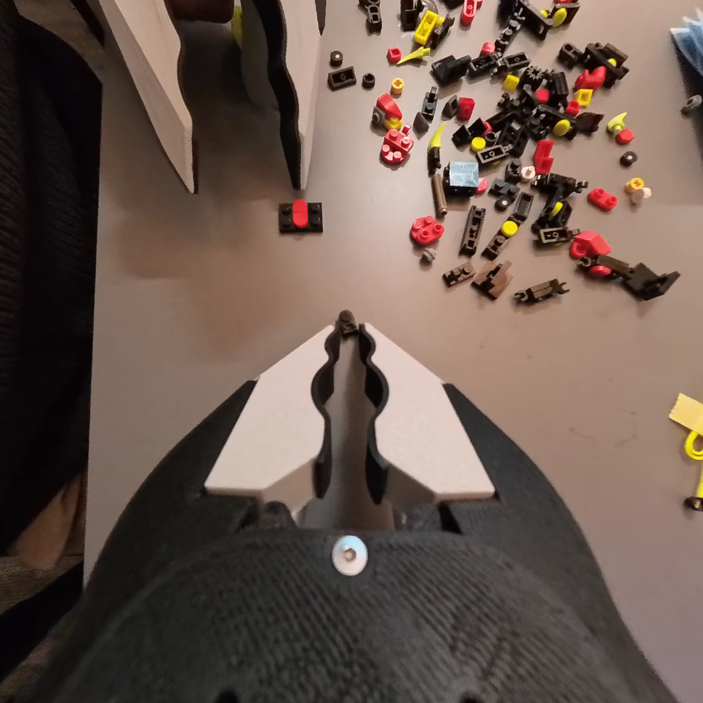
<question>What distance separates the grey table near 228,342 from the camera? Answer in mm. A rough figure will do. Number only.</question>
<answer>155</answer>
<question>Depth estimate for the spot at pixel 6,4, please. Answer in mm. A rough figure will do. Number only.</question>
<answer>144</answer>
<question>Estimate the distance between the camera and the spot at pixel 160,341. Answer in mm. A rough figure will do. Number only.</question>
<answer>154</answer>
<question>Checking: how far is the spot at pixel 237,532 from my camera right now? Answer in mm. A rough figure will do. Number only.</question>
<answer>56</answer>
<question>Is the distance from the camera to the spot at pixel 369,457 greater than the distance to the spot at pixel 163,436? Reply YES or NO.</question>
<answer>NO.</answer>
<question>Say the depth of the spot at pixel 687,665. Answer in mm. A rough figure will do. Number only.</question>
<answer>134</answer>
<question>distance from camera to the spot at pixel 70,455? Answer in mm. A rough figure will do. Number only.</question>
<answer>165</answer>
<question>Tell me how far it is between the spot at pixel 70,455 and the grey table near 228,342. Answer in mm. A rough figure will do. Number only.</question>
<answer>113</answer>
